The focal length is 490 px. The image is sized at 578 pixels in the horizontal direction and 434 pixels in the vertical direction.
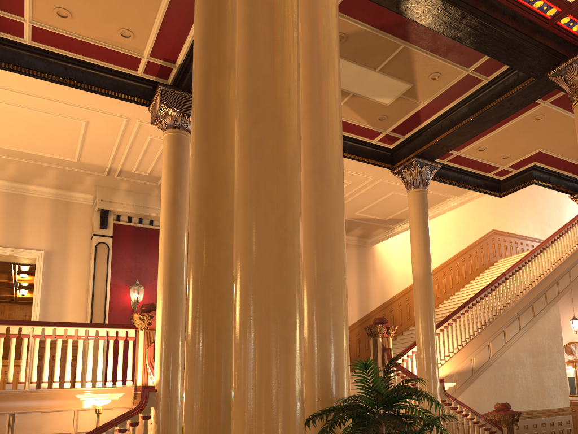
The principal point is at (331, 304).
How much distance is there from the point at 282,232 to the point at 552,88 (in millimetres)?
6025

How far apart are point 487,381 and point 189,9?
886 centimetres

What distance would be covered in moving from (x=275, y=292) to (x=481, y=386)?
9.25 m

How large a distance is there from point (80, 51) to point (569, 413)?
12347 millimetres

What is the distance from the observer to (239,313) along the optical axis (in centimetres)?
233

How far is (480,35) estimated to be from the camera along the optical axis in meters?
5.66

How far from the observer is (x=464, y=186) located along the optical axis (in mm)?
9979

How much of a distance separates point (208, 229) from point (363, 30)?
13.7ft

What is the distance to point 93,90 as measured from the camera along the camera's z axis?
643 centimetres

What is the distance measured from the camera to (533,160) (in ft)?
31.2

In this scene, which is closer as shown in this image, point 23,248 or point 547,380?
point 23,248

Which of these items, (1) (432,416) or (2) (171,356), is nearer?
(1) (432,416)

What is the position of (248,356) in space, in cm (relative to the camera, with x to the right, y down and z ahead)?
(-36, 24, 226)

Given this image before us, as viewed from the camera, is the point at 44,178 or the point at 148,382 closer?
the point at 148,382

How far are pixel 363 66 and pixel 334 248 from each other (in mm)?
4136

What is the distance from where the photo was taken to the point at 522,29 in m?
5.75

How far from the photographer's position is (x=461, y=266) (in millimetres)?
16405

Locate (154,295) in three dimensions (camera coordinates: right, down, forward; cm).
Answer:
(-381, -19, 1079)

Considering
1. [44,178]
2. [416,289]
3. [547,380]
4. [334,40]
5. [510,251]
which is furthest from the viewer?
[510,251]

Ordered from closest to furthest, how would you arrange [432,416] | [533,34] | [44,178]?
1. [432,416]
2. [533,34]
3. [44,178]

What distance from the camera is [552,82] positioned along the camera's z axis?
658 centimetres

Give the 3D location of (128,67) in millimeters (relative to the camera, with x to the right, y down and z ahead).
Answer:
(-2653, -3100, 6427)

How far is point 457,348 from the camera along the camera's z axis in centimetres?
1054
